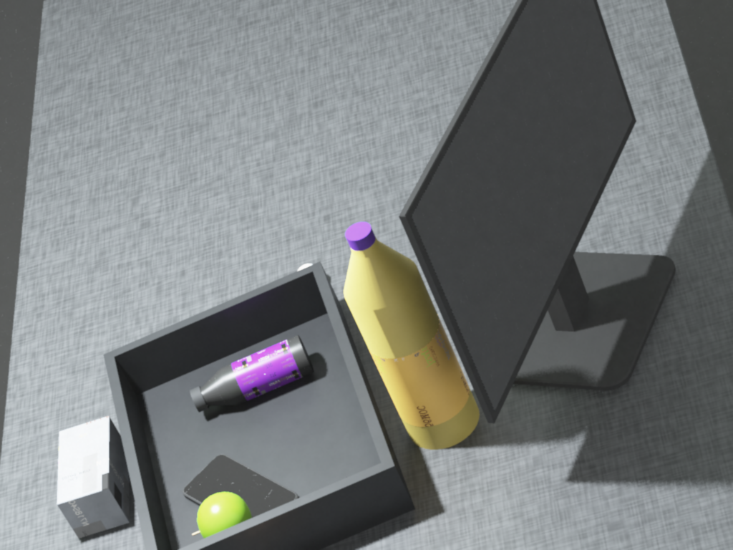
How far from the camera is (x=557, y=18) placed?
2518mm

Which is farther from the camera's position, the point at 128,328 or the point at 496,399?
the point at 128,328

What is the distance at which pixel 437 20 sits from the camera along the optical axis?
321.9 cm

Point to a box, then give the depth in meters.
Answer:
(93, 478), 2.631 meters

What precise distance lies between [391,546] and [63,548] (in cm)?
43.5

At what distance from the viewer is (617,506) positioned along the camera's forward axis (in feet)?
7.897

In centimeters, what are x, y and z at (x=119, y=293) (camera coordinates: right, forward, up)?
(-33.8, 299.0, -2.6)

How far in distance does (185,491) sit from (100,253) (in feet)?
1.783

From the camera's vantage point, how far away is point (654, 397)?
8.233 feet

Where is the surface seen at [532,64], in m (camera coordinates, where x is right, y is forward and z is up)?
(0.187, 2.468, 0.237)

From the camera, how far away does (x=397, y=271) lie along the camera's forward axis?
7.936 ft

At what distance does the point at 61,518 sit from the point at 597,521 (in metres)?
0.694

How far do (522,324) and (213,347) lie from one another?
0.496m

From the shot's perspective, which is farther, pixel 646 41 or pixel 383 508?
pixel 646 41

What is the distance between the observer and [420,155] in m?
2.992

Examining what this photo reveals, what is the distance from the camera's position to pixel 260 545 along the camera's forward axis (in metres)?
2.485

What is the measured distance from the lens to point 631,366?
2546 mm

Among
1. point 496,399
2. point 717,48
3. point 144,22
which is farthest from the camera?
point 717,48
